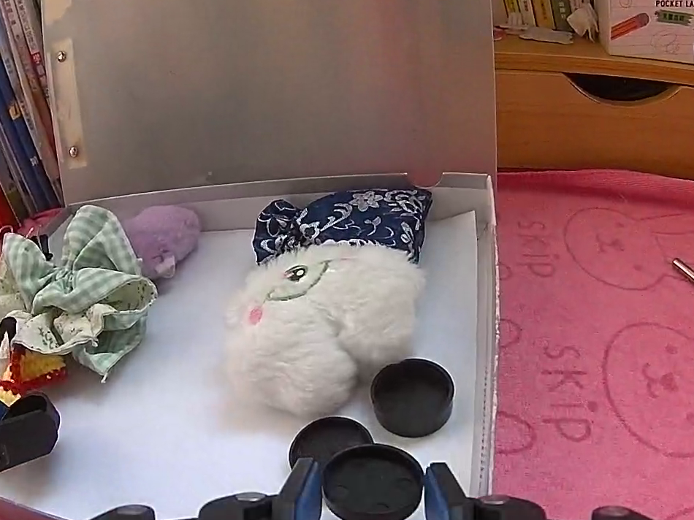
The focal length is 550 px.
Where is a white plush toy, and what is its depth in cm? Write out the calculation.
Pixel: (318, 318)
Edges: (228, 325), (412, 333)
Size in the image = √((412 - 228)² + (333 - 325)²) = 184 px
Real size ≈ 7.9 cm
Distance from the camera = focal length · real size / size in the image = 550 · 7.9 / 184 = 23.6 cm
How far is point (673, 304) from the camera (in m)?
0.255
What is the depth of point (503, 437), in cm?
21.6
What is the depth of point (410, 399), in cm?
21.9
